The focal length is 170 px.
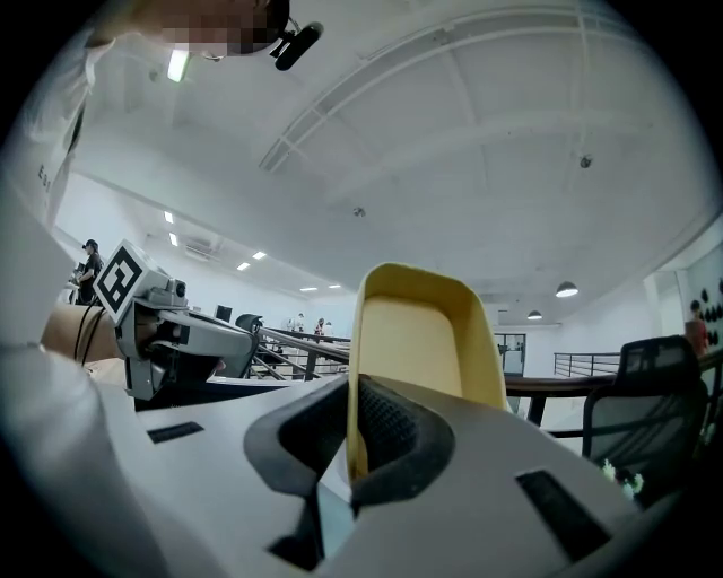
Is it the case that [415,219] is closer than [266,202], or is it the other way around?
[266,202]

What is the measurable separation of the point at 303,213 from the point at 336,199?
0.715 m

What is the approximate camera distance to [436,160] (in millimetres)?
2035

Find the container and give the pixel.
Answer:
(424, 340)

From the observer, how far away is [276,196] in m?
2.414

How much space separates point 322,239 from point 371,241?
1.363m

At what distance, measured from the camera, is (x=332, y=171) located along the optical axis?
2.437m

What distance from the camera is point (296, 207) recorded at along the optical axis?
2.691 metres

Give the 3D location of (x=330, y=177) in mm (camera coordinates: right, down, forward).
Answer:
(-493, -1910, 2563)

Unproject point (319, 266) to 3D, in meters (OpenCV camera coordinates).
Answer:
(-0.766, -0.443, 3.162)

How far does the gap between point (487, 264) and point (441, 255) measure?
1.402 m

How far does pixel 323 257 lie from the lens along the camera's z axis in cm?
320.6

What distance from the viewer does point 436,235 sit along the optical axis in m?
3.634

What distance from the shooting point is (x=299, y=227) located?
9.128 ft

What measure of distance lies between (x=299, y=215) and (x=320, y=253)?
0.789m

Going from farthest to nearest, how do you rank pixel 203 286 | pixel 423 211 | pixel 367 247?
1. pixel 203 286
2. pixel 367 247
3. pixel 423 211

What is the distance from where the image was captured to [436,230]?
137.87 inches

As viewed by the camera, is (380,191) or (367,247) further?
(367,247)
